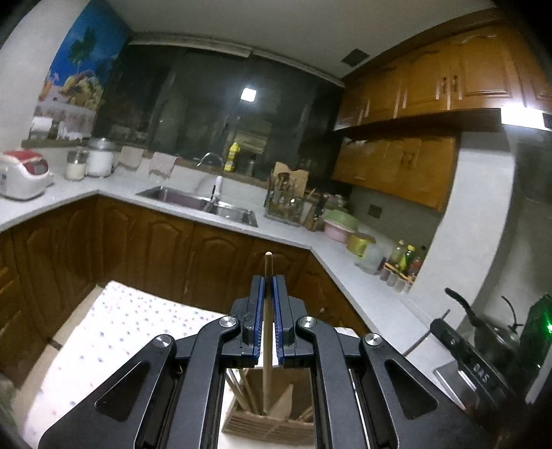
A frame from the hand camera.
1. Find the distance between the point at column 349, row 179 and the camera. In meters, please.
~1.529 m
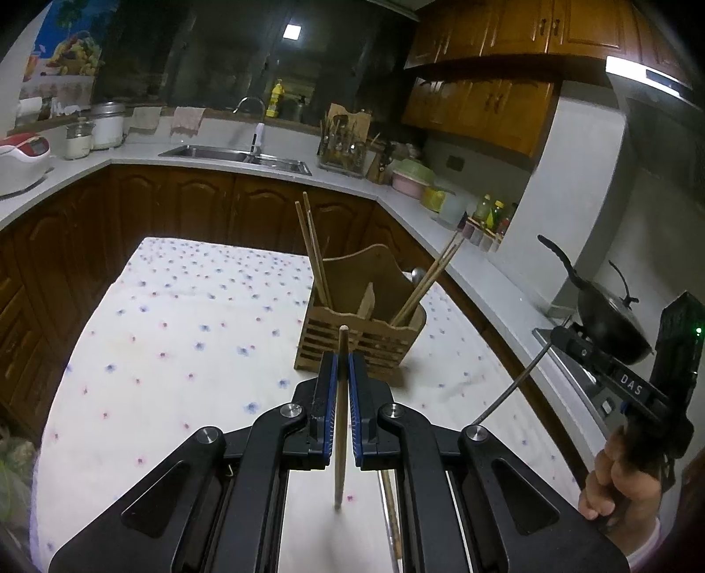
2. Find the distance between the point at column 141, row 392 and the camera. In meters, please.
~0.248 m
